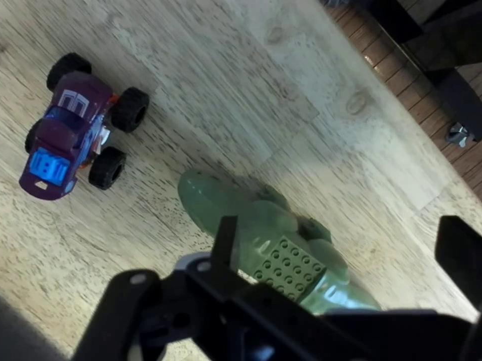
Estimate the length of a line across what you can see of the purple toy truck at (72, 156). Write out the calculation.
Actual size ≈ 7.3 cm
Opposite edges: (55, 200), (102, 80)
Size in the image = √((102 - 55)² + (200 - 80)²) = 129 px
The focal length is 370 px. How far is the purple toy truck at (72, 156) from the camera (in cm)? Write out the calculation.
Distance from the camera = focal length · actual size / size in the image = 370 · 7.3 / 129 = 20.9 cm
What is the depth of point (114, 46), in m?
0.232
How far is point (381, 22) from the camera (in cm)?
94.4
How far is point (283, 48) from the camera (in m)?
0.232
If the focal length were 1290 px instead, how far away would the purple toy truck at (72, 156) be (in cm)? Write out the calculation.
Distance from the camera = focal length · actual size / size in the image = 1290 · 7.3 / 129 = 73.0 cm
